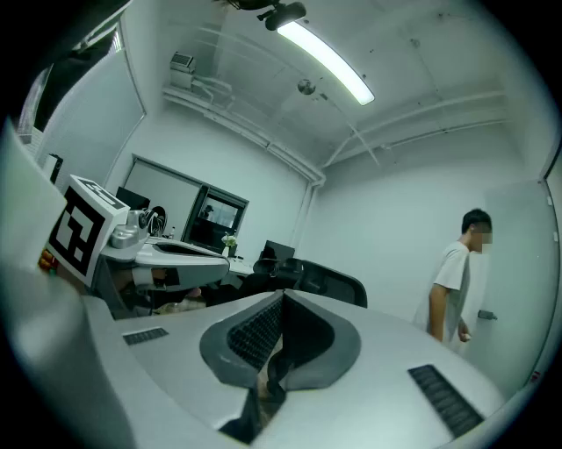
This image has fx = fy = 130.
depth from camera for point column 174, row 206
Looks like 66.5 in.

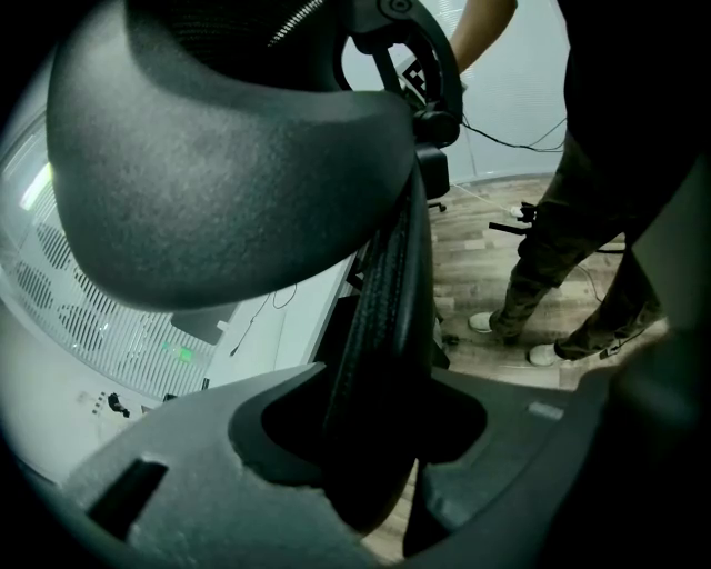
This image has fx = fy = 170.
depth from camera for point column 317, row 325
Looks like 16.1 in.

